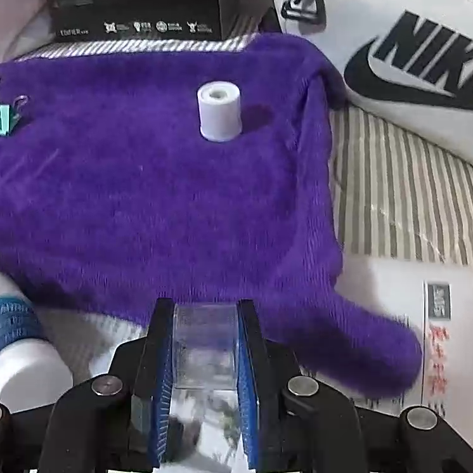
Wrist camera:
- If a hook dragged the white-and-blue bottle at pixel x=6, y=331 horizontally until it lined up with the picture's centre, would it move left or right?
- Right
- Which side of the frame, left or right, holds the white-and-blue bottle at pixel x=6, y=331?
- Left
